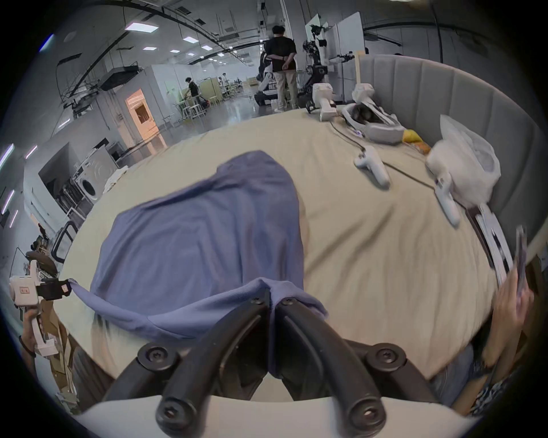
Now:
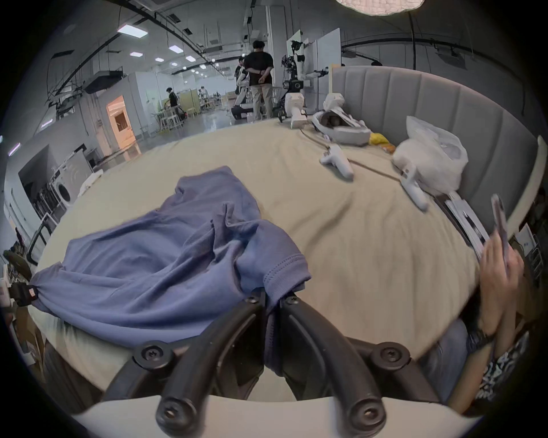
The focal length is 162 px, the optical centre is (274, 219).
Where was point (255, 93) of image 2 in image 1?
[278, 79]
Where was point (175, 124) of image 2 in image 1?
[198, 113]
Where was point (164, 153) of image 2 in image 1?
[190, 148]
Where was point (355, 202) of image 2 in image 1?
[391, 215]
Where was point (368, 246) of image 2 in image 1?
[400, 266]
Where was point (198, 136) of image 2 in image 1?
[224, 128]
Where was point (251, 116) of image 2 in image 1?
[276, 103]
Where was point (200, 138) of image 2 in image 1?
[226, 132]
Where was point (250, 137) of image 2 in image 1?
[279, 131]
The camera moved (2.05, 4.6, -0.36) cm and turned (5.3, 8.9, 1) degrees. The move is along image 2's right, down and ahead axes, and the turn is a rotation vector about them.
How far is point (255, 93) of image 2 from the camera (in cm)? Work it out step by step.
Same point in image 1: (278, 79)
Lens distortion: too large to triangulate
Depth by eye ≈ 227.0 cm
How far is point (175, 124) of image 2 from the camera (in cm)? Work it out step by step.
Same point in image 1: (198, 113)
Lens distortion: too large to triangulate
Depth by eye ≈ 427.1 cm
